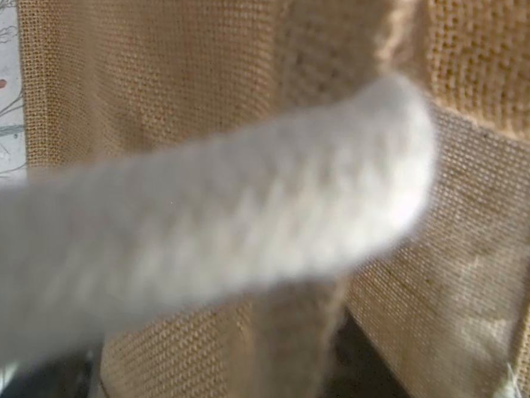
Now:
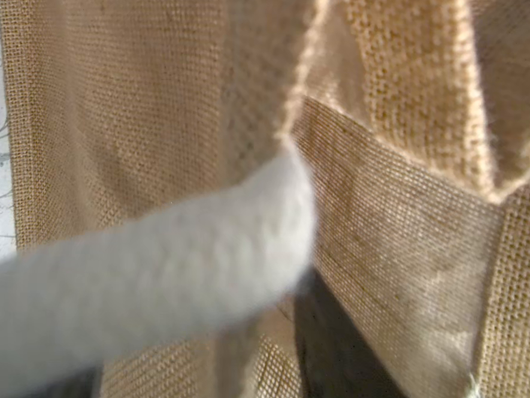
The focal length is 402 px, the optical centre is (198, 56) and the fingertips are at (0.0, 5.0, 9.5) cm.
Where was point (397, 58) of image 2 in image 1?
[478, 1]
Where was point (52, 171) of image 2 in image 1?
[67, 144]
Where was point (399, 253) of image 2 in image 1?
[432, 236]
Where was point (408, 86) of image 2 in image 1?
[486, 34]
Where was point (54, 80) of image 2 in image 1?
[71, 49]
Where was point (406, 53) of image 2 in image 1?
out of view
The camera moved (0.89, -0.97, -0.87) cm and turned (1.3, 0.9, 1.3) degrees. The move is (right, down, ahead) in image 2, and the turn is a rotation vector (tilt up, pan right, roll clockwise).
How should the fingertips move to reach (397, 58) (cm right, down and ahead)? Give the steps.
Same point in image 1: (478, 1)
Lens distortion: small
With the camera's turn undone = (478, 1) rotated by (-1.3, -0.9, -1.3) degrees = (467, 5)
Parallax in x = 467 - 397 = 70 px
Pixels from centre = 467 - 198 = 269 px
Depth = (focal length * move right - pixels from centre * move ahead) / parallax = (402 * 0.89 - 269 * (-0.87)) / 70 = (357.78 - (-234.03)) / 70 = 591.81 / 70 = 8.5 cm
Right of the camera = (x - centre x) * depth / focal length = (397 - 198) * 8.5 / 402 = 4.2 cm
Down from the camera = (y - centre y) * depth / focal length = (58 - 56) * 8.5 / 402 = 0.0 cm
Offset = (right, down, depth) - fingertips = (4.2, 0.0, 8.5) - (0.0, 5.0, 9.5) = (4.2, -5.0, -1.0) cm
Would closing now pinch that exact spot? no
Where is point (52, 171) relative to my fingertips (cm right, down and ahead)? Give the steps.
Same point in image 1: (67, 144)
Lens distortion: small, but non-square pixels can throw off triangulation
Depth by eye ≈ 24.4 cm
Right of the camera ≈ -8.9 cm
Down from the camera ≈ 6.6 cm
Offset = (right, down, depth) - fingertips = (-8.9, 6.6, 24.4) - (0.0, 5.0, 9.5) = (-8.9, 1.6, 14.9) cm
Would closing now pinch that exact spot? no
